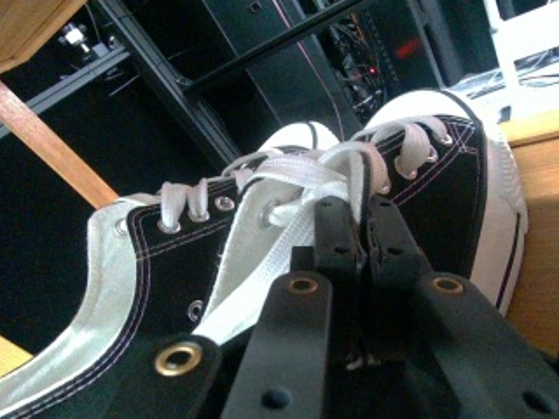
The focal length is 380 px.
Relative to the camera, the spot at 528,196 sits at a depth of 15.8 cm.
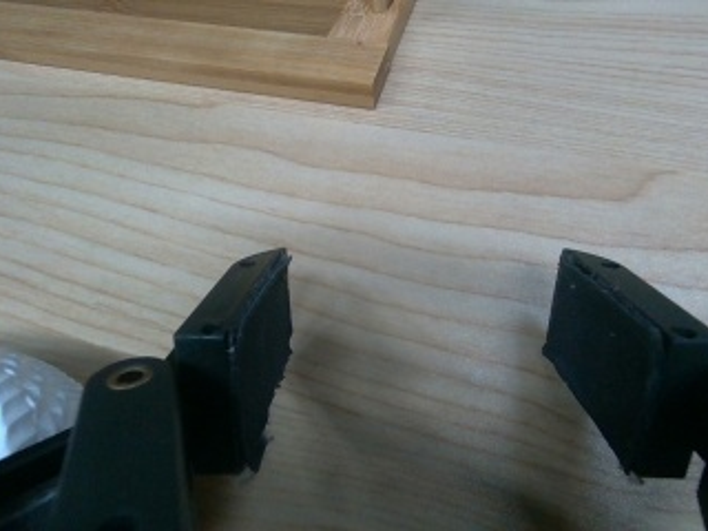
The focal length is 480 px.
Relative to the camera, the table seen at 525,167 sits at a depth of 13.2 cm.
